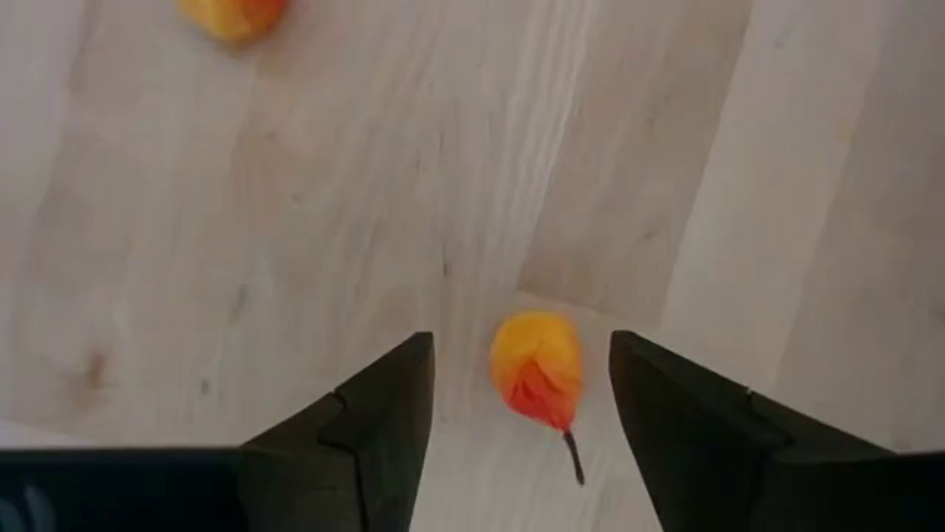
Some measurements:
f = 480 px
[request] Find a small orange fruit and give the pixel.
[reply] <538, 367>
